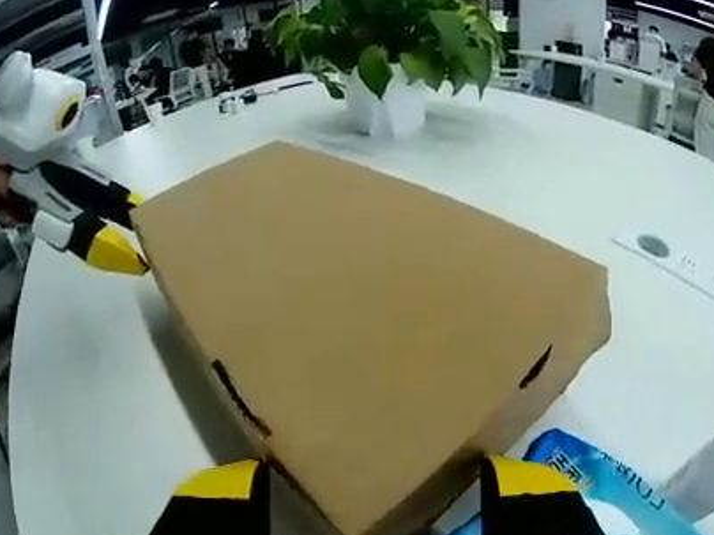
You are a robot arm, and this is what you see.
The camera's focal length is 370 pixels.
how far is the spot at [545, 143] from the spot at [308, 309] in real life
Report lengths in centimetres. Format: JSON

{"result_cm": 55.9}

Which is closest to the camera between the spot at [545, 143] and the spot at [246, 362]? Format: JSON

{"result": "spot at [246, 362]"}

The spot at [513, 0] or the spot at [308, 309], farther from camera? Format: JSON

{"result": "spot at [513, 0]"}

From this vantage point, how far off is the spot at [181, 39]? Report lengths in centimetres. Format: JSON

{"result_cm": 489.7}

